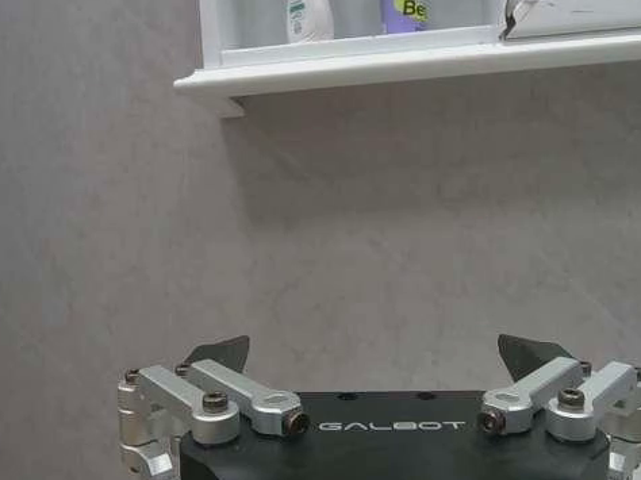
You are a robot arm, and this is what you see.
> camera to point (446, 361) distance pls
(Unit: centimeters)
56.8 cm
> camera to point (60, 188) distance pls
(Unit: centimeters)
61.5 cm
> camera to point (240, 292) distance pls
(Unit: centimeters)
59.6 cm
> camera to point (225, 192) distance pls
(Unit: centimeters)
59.1 cm
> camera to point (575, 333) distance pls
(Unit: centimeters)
54.9 cm
